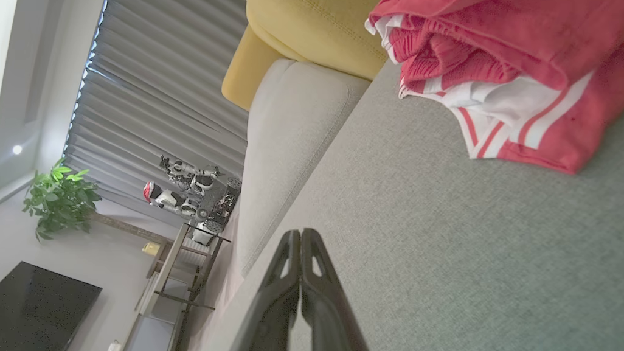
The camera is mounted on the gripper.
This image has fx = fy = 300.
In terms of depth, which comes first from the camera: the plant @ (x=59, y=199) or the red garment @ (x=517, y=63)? the red garment
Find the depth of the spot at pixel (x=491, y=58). 18.2 cm
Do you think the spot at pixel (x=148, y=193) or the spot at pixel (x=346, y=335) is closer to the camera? the spot at pixel (x=346, y=335)
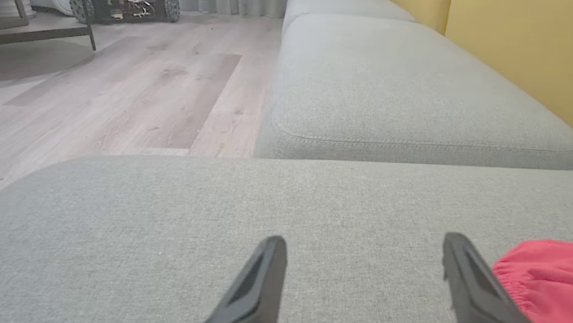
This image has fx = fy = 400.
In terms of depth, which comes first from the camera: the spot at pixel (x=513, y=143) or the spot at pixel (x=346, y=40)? the spot at pixel (x=513, y=143)
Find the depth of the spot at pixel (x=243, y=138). 139.9 cm
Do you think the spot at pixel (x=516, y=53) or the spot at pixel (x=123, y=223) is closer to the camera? the spot at pixel (x=123, y=223)
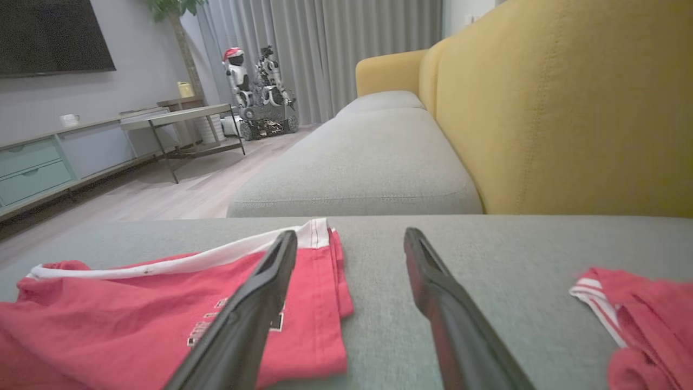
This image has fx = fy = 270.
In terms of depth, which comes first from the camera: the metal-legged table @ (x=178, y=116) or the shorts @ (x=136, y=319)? the shorts
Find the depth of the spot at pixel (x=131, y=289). 20.8 cm
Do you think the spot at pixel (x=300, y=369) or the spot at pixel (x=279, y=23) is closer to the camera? the spot at pixel (x=300, y=369)
